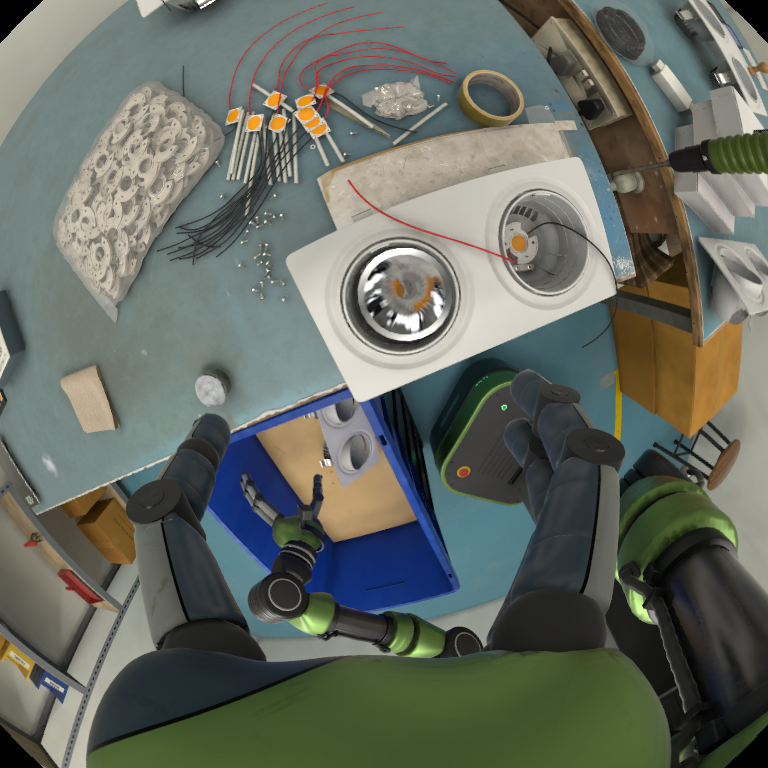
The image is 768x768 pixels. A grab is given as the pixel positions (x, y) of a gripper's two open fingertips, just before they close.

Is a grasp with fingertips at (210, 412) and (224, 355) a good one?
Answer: Yes

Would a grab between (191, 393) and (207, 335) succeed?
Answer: No

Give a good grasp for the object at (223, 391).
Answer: [[200, 364], [233, 404]]

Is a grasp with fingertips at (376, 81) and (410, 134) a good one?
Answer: Yes

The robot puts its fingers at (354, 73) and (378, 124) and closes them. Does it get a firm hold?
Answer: No

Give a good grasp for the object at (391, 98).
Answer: [[365, 102], [425, 111]]

